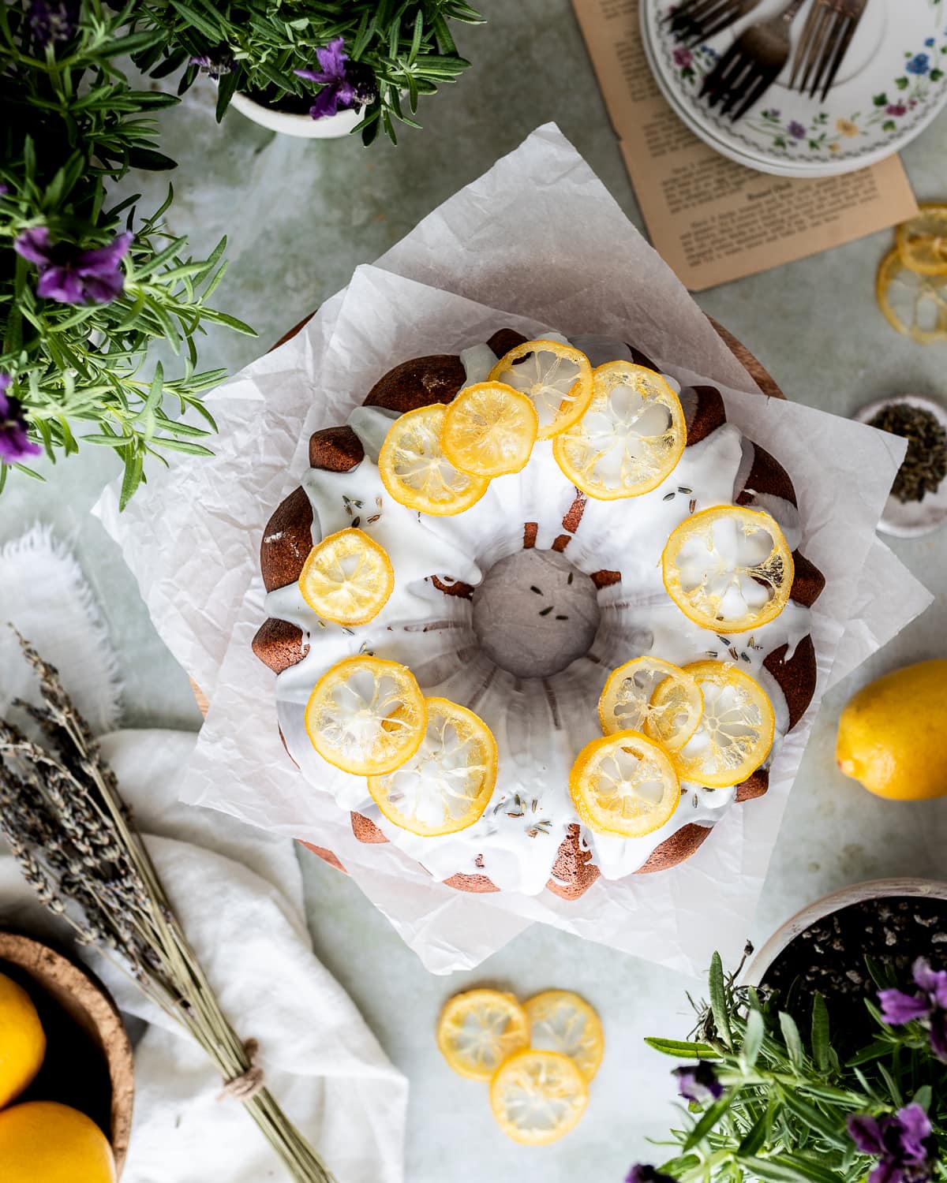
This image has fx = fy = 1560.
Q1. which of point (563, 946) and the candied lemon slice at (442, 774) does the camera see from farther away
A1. point (563, 946)

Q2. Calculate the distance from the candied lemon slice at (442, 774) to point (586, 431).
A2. 15.0 cm

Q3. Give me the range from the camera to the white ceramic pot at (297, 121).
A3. 70.7 cm

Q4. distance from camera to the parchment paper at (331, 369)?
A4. 69.5 cm

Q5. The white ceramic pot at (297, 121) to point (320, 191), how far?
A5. 8.3 cm

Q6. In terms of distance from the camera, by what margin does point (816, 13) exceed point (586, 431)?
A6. 13.8 cm

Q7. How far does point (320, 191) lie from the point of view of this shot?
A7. 79.0 cm

